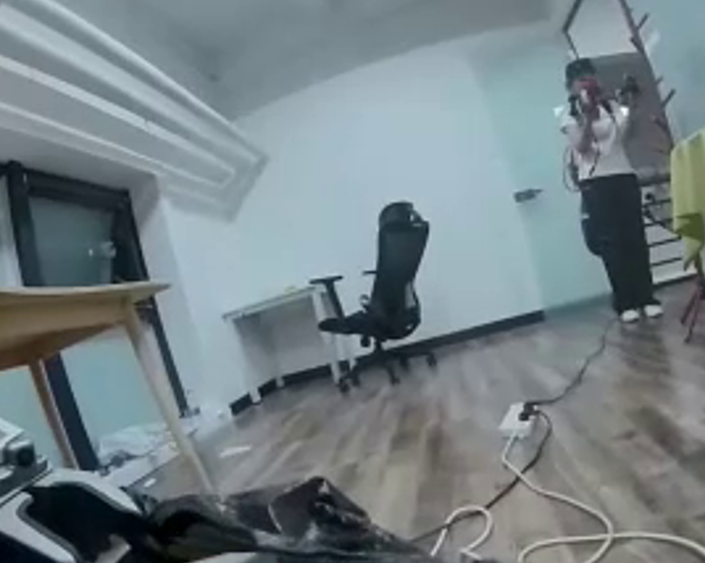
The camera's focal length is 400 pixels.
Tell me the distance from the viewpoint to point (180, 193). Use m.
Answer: 3.0
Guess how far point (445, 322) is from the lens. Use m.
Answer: 3.3
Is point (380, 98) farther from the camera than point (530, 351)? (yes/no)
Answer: yes
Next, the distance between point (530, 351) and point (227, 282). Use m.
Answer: 2.4
